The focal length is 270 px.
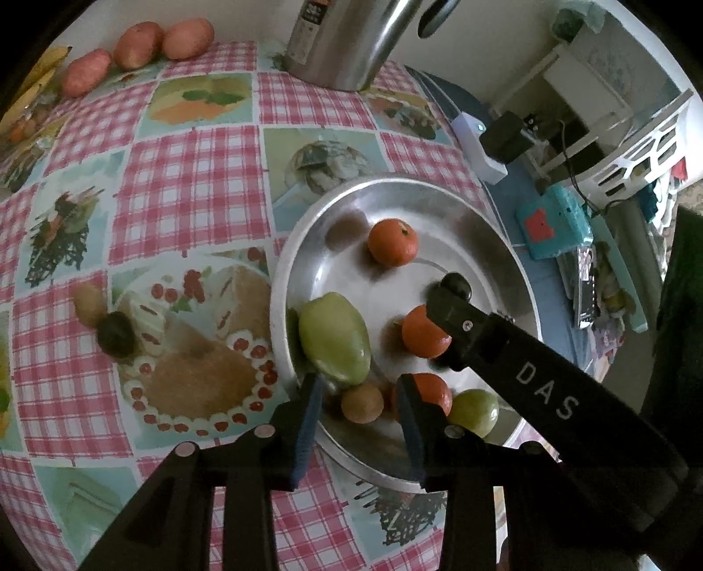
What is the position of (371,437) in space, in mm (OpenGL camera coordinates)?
(10, -81, -157)

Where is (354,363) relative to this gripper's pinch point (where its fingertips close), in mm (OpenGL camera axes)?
(0, 6, -11)

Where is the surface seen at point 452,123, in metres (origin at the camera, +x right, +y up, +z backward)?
(0.142, 0.275, -0.310)

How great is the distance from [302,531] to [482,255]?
0.882 feet

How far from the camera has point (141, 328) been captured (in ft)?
0.415

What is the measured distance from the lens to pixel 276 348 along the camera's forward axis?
127 mm

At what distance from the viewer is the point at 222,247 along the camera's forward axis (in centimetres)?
15.8

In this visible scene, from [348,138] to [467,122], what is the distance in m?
0.197

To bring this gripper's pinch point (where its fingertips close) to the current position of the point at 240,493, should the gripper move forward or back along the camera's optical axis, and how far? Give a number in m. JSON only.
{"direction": "back", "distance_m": 0.079}

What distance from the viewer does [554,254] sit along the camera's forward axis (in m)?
0.279

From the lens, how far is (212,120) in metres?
0.173

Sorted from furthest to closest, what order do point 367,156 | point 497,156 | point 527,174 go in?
point 527,174
point 497,156
point 367,156

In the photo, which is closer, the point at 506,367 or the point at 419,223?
the point at 506,367

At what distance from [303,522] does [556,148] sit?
0.711 metres

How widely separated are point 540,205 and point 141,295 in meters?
0.405

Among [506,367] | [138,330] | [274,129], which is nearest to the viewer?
[506,367]

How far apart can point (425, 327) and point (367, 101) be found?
10.98 inches

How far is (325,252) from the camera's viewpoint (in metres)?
0.176

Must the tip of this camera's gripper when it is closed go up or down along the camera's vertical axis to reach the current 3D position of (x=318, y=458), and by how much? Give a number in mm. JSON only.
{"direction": "down", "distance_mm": 58}

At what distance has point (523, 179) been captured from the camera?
36.2 cm

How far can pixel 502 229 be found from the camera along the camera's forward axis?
0.923ft

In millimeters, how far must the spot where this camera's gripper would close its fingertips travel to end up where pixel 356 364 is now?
12

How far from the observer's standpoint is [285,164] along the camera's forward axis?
0.623 feet

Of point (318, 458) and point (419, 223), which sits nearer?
point (318, 458)

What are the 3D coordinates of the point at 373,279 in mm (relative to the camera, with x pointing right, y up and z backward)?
(13, 22, -195)

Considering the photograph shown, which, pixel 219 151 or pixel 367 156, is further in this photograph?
pixel 367 156

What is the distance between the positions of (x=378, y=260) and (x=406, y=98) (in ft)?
0.935
